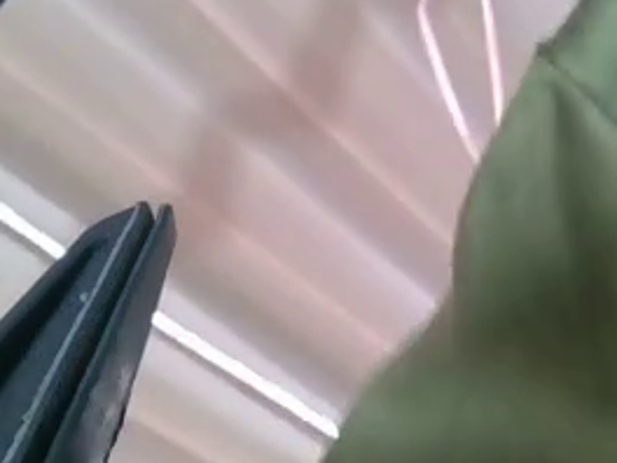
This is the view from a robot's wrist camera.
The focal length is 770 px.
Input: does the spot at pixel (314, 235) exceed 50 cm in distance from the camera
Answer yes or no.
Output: Yes
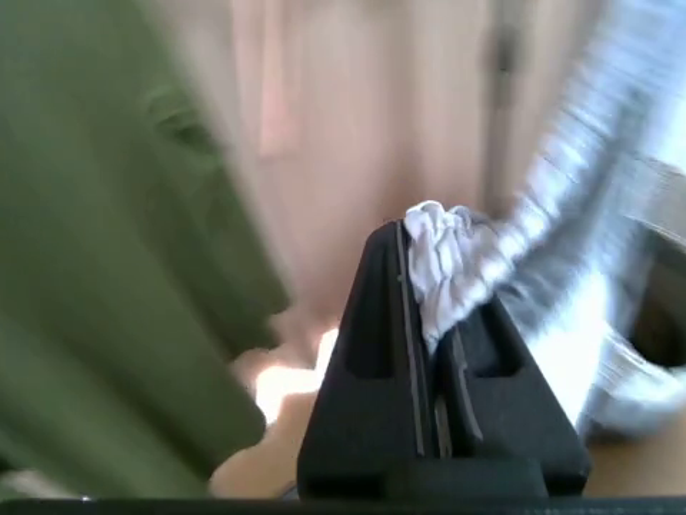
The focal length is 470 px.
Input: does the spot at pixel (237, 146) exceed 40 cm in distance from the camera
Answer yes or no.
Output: Yes
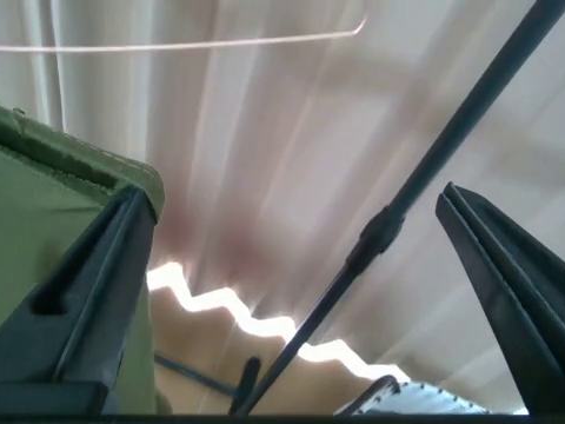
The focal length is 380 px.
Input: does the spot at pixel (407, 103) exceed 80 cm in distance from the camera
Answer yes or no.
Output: No
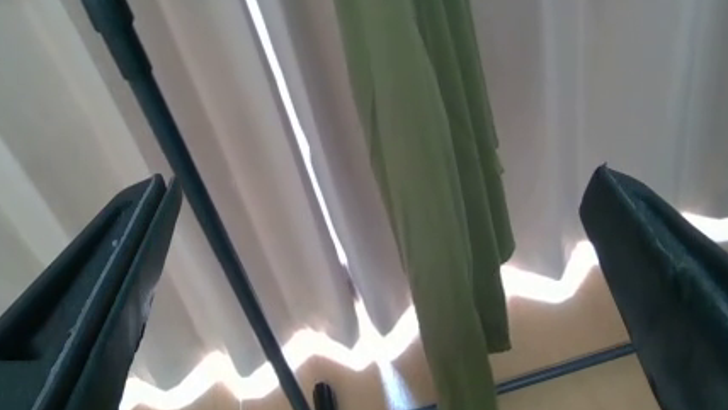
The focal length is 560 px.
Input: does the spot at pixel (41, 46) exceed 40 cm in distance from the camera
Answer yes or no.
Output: Yes
